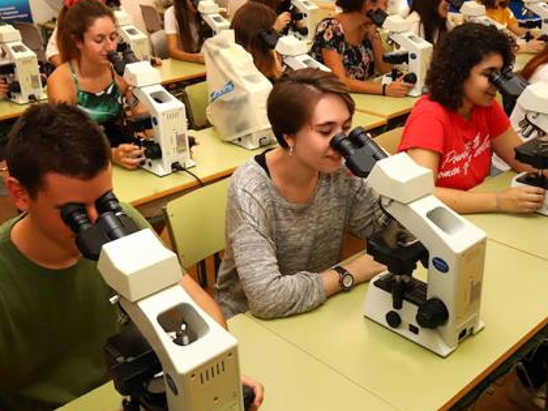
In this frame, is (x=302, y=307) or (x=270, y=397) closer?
(x=270, y=397)

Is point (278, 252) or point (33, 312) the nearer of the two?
point (33, 312)

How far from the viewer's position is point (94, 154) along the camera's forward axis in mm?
1105

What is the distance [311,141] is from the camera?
5.25ft

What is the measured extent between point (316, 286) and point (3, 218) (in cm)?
286

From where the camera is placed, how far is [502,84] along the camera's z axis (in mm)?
1926

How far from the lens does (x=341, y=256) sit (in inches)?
73.5

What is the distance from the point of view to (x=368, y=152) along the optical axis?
1340mm

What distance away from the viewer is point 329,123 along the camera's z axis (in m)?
1.59

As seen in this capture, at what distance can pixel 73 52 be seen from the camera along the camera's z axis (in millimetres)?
2724

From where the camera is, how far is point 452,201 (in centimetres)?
200

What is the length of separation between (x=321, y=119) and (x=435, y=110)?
62 cm

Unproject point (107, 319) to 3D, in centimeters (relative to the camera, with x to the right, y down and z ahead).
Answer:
(-36, 25, 139)

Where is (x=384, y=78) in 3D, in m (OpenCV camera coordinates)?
(0.63, -0.73, 3.62)

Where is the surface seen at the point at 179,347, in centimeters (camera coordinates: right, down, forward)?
(-13, 20, 91)

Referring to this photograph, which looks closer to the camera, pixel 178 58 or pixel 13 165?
pixel 13 165

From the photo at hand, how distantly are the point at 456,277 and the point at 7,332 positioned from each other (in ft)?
2.89

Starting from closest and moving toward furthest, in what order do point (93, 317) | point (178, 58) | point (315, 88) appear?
point (93, 317), point (315, 88), point (178, 58)

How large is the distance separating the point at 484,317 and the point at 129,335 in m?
0.85

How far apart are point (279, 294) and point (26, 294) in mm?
546

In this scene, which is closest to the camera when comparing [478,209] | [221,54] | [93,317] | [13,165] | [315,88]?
[13,165]

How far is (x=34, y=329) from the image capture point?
4.18 ft

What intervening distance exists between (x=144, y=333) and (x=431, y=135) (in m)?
1.33
